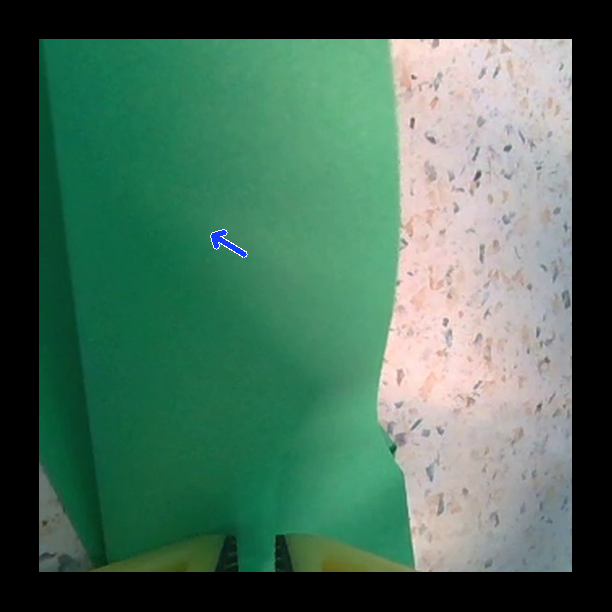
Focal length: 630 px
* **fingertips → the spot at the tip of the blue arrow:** 0.048 m.
